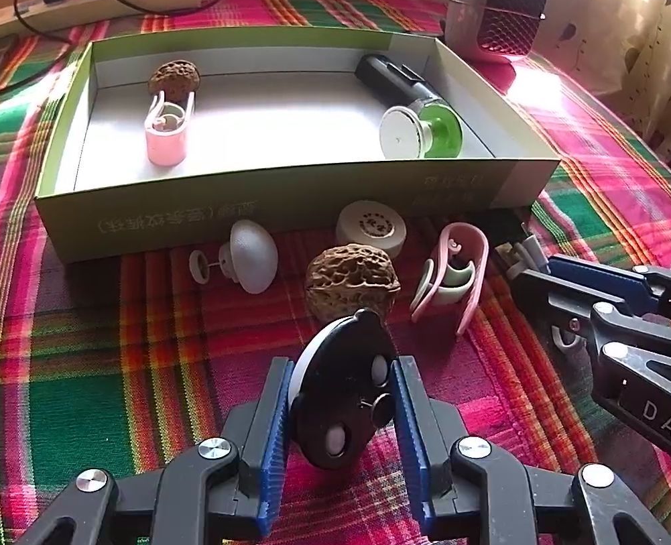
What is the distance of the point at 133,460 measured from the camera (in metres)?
0.105

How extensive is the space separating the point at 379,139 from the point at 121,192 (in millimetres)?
134

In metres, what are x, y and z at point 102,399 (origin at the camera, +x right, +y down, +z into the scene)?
(-0.075, 0.041, 0.114)

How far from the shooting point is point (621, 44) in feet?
1.748

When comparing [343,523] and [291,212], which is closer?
[343,523]

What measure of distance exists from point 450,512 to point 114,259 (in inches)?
5.64

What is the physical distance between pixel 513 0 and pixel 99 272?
0.391m

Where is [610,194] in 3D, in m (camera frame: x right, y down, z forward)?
(0.201, -0.057, 0.251)

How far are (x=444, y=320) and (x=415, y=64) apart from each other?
0.698 feet

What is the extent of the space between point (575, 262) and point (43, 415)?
0.215m

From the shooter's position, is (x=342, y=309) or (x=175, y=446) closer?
(x=175, y=446)

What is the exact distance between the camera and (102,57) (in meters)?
0.197

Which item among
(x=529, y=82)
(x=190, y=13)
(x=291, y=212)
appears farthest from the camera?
(x=529, y=82)

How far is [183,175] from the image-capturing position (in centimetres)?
12.8

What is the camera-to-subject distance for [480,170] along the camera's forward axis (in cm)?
17.4

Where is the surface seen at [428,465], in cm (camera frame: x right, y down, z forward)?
(1.8, 3.8, 7.4)

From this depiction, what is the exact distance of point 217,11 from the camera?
0.333 metres

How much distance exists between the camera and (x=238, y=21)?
31.7cm

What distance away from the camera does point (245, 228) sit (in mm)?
135

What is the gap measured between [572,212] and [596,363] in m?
0.148

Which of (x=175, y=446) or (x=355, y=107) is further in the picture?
(x=355, y=107)

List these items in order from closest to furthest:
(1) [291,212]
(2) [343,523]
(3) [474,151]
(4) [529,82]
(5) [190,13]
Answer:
(2) [343,523]
(1) [291,212]
(3) [474,151]
(5) [190,13]
(4) [529,82]

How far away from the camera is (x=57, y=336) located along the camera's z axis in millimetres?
122
